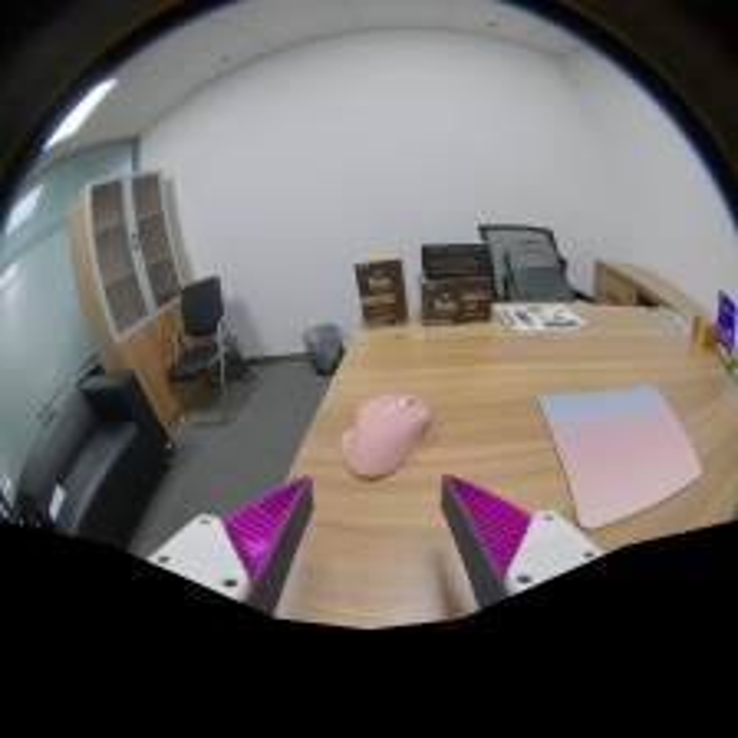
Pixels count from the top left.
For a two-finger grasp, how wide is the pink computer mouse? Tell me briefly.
Maybe 7.3 centimeters.
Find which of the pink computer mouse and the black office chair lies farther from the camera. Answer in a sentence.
That's the black office chair.
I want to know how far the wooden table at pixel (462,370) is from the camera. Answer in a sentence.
Its depth is about 44.2 centimeters.
